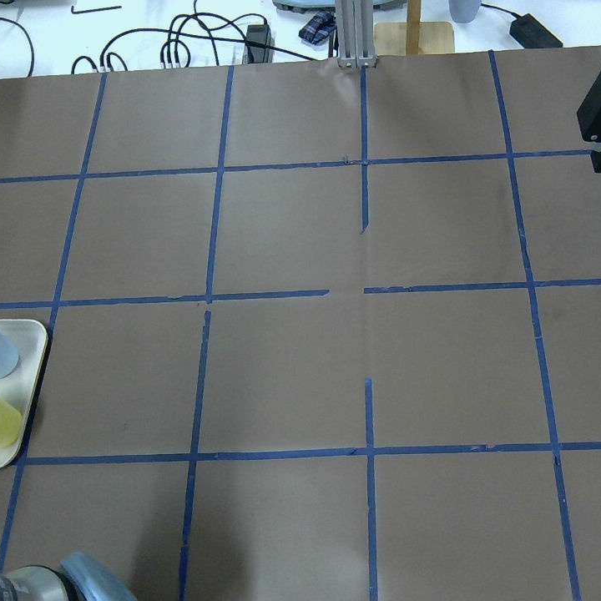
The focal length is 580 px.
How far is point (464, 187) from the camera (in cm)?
94.8
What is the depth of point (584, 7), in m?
1.21
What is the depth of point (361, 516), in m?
0.75
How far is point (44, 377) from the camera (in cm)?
85.6
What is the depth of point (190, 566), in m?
0.74
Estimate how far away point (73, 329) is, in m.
0.88
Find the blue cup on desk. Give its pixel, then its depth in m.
(462, 11), 1.176 m
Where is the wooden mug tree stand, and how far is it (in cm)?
(413, 36), 114.1 cm
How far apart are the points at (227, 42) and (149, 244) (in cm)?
53.1
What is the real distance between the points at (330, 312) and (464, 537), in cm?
35.7
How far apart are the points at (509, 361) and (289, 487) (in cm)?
35.0
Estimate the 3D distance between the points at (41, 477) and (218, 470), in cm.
24.6
